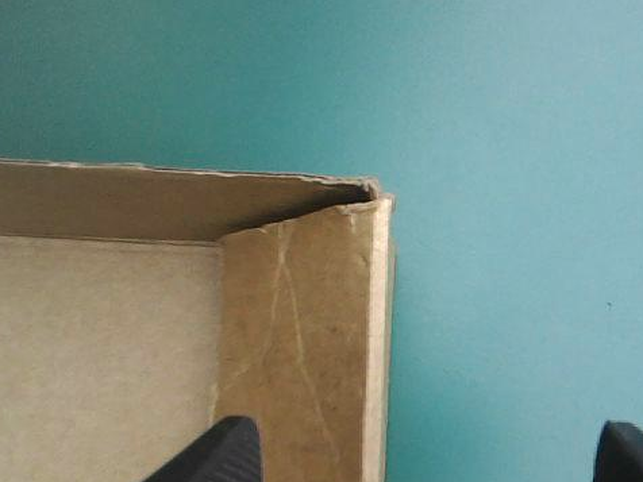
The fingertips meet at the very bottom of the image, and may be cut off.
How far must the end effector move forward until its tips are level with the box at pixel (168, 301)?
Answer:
174 mm
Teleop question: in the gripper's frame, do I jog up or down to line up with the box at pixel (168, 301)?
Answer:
down
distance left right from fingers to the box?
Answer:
left by 114 mm
